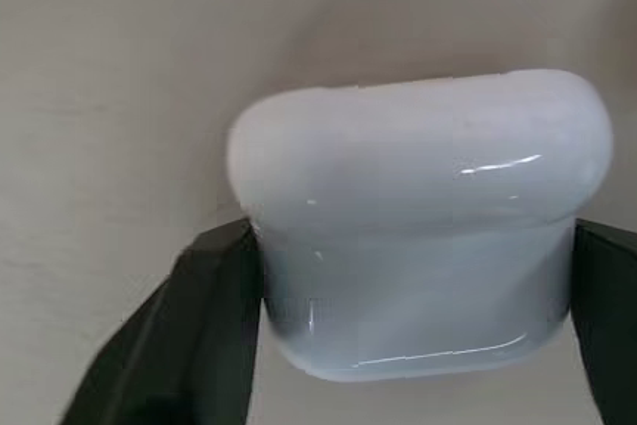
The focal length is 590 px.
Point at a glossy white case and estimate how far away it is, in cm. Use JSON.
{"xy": [412, 207], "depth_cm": 7.8}
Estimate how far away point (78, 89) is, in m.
0.08
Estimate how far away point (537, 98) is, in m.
0.08
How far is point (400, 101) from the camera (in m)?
0.08
